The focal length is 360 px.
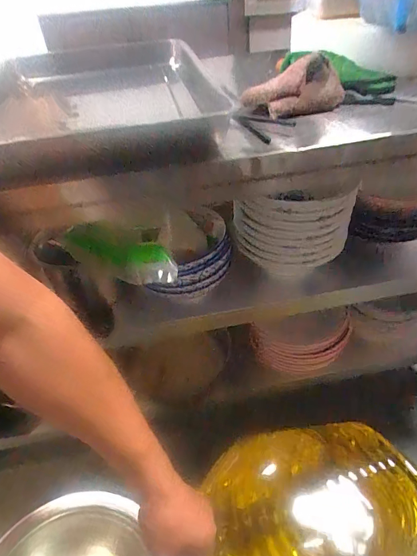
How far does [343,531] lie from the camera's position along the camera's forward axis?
0.637m

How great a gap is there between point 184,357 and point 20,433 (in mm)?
407

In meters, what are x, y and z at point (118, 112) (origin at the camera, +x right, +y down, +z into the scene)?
(-0.198, -0.364, 0.789)

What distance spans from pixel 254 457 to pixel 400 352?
0.524m

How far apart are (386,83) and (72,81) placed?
0.638 metres

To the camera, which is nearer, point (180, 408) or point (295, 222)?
point (295, 222)

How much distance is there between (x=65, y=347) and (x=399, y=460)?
70.4 cm

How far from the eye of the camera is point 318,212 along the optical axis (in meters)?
0.605

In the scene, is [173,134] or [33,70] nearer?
[173,134]

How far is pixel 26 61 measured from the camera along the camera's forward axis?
2.528 ft

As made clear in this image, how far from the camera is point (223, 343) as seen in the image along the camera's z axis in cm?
76.8

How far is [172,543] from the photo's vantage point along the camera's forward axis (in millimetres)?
385

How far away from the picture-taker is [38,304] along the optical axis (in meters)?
0.308

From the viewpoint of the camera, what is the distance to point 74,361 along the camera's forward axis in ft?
1.048

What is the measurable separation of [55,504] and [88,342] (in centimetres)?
35.1

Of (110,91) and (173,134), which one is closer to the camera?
(173,134)

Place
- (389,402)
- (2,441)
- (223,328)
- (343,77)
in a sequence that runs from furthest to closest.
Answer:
(389,402)
(2,441)
(223,328)
(343,77)

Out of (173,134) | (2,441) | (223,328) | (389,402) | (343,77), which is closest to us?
(173,134)

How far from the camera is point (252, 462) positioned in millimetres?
634

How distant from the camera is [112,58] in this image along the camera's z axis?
0.748 metres

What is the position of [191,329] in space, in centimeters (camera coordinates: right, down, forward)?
(-3.6, 10.7, 74.6)

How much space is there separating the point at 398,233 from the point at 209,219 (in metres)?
0.394

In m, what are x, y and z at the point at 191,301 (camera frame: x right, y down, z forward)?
(-0.034, 0.047, 0.714)
